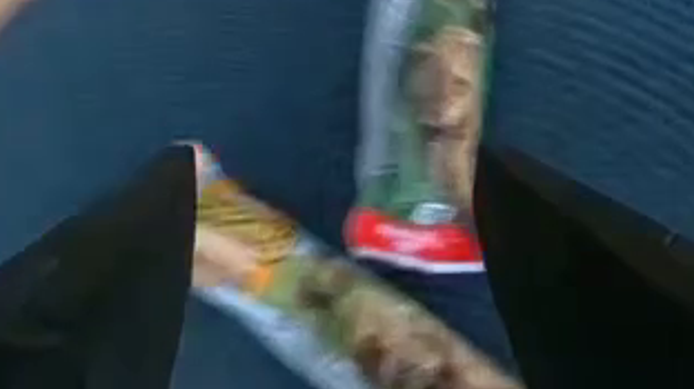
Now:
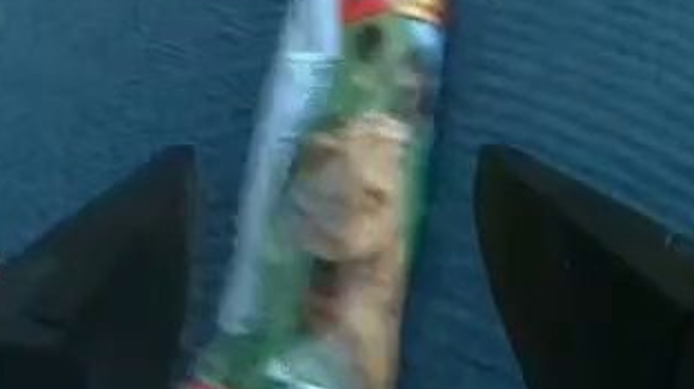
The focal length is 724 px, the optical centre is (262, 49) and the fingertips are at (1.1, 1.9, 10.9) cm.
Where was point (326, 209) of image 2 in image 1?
[427, 93]
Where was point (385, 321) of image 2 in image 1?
[469, 159]
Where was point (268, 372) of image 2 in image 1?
[399, 198]
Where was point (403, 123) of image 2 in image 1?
[477, 34]
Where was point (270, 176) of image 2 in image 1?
[385, 73]
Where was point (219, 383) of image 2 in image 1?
[370, 207]
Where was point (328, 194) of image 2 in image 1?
[427, 84]
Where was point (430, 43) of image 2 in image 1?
out of view
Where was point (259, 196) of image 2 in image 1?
[383, 87]
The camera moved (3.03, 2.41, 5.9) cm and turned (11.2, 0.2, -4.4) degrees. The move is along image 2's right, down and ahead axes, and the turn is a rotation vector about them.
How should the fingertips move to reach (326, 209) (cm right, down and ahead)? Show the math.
Match in image 1: (427, 93)
Lens distortion: small
Corrected for the turn = (427, 93) rotated by (-11.2, -0.2, 4.4) degrees = (420, 251)
Parallax in x = 420 − 326 = 94 px
Pixels from centre = 420 − 262 = 158 px
Depth = (focal length × move right − pixels from centre × move ahead) ÷ parallax = (724 × 3.03 − 158 × 5.9) ÷ 94 = (2193.72 − 932.2) ÷ 94 = 1261.52 ÷ 94 = 13.4 cm
Right of the camera = (x − centre x) × depth ÷ focal length = (326 − 262) × 13.4 ÷ 724 = 1.2 cm
Down from the camera = (y − centre y) × depth ÷ focal length = (209 − 49) × 13.4 ÷ 724 = 3.0 cm
Offset = (right, down, depth) − fingertips = (1.2, 3.0, 13.4) − (1.1, 1.9, 10.9) = (0.1, 1.1, 2.5) cm
Would the fingertips close on that exact spot? no
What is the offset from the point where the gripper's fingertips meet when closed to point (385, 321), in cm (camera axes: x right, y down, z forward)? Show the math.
Match in image 1: (469, 159)
Lens distortion: small
Corrected for the turn = (469, 159) rotated by (-11.2, -0.2, 4.4) degrees = (462, 327)
Parallax in x = 462 − 385 = 77 px
Pixels from centre = 462 − 262 = 200 px
Depth = (focal length × move right − pixels from centre × move ahead) ÷ parallax = (724 × 3.03 − 200 × 5.9) ÷ 77 = (2193.72 − 1180) ÷ 77 = 1013.72 ÷ 77 = 13.2 cm
Right of the camera = (x − centre x) × depth ÷ focal length = (385 − 262) × 13.2 ÷ 724 = 2.2 cm
Down from the camera = (y − centre y) × depth ÷ focal length = (321 − 49) × 13.2 ÷ 724 = 5.0 cm
Offset = (right, down, depth) − fingertips = (2.2, 5.0, 13.2) − (1.1, 1.9, 10.9) = (1.1, 3.1, 2.3) cm
Would the fingertips close on that exact spot? no
